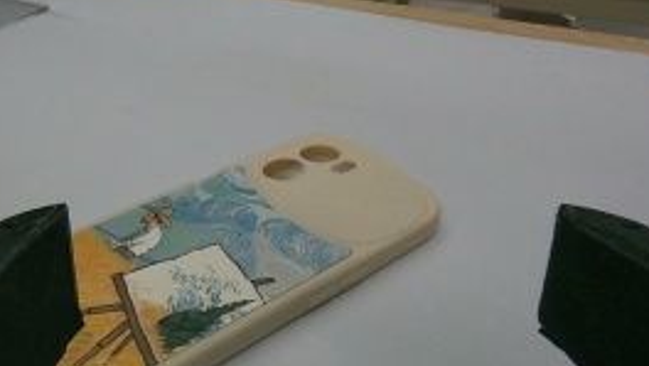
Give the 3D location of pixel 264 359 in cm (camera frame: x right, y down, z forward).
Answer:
(-2.0, 5.7, 17.1)

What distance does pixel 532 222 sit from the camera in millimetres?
234

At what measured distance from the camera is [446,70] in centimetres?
35.5

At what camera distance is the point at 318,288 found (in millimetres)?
187

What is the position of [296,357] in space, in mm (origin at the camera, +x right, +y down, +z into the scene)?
(-10, 57, 173)

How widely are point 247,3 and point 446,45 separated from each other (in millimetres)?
174

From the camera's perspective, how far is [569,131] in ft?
0.970

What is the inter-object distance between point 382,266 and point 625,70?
246 millimetres

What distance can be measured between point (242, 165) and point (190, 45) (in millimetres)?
180

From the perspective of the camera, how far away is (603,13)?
4.395 ft

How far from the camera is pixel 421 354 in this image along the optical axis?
0.177 m

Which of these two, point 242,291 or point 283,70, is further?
point 283,70

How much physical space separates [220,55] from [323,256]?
0.708 feet

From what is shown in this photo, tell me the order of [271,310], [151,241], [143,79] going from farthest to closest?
[143,79] → [151,241] → [271,310]

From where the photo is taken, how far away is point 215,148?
26.9 centimetres

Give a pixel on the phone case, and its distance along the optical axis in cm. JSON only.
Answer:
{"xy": [239, 273], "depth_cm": 18.6}

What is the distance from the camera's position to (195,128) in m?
0.285

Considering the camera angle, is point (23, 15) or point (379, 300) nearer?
point (379, 300)
